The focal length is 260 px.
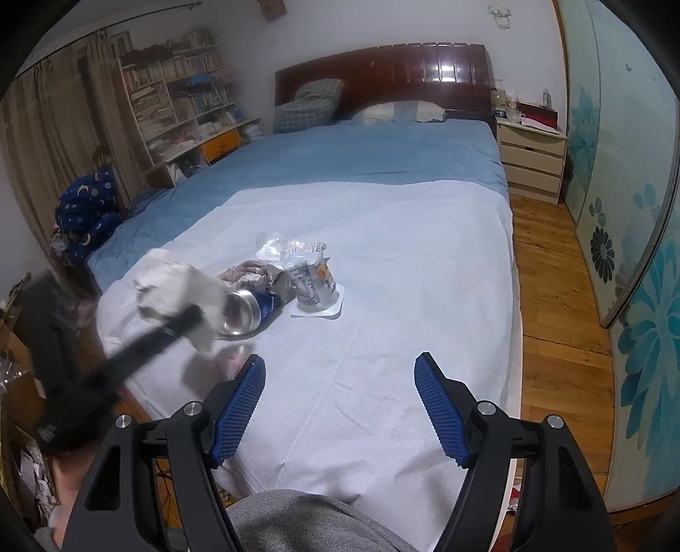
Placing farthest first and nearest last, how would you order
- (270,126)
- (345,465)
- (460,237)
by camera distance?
(270,126), (460,237), (345,465)

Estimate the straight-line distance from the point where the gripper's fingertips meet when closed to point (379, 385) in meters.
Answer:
0.122

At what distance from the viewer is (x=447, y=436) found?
0.075m

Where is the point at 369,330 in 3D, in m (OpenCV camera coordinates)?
(0.033, 0.044, 0.284)

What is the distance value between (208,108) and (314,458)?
2.873m

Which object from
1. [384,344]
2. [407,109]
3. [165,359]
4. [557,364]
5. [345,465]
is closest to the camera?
[345,465]

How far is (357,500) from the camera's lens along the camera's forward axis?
160 mm

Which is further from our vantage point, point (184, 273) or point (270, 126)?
point (270, 126)

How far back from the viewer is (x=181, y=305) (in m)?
0.191

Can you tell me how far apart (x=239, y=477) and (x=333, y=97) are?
7.083 feet

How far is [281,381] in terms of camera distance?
0.254 m

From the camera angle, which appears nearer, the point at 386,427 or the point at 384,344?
the point at 386,427

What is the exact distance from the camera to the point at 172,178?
163.5 centimetres

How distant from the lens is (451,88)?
4.186 feet

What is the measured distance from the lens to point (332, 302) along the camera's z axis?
0.320 meters

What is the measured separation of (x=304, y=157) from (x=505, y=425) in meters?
1.160

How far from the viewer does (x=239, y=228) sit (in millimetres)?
603

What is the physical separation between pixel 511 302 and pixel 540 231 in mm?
1238

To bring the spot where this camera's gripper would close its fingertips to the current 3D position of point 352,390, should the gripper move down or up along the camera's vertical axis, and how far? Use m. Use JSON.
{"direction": "down", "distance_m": 0.057}

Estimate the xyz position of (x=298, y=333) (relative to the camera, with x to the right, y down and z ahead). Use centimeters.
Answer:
(-4.8, 5.0, 29.9)

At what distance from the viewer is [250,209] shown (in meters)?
0.684

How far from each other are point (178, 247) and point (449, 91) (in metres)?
1.871

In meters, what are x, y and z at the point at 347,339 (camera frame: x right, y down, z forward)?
(0.009, 0.053, 0.280)

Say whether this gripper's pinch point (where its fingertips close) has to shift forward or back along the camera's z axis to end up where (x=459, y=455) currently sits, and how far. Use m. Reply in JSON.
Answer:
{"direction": "back", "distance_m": 0.066}

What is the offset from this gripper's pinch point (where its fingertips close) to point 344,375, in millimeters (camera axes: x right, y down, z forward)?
(4, 46, 119)

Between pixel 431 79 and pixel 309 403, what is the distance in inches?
80.31

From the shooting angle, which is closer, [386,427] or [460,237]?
[386,427]
